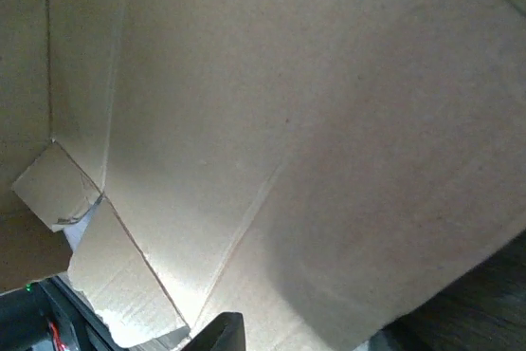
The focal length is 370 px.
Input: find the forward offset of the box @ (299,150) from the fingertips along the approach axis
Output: About 0.7 inches
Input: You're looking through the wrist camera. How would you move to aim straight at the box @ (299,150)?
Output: Left: 0.1 inches; up: 1.7 inches
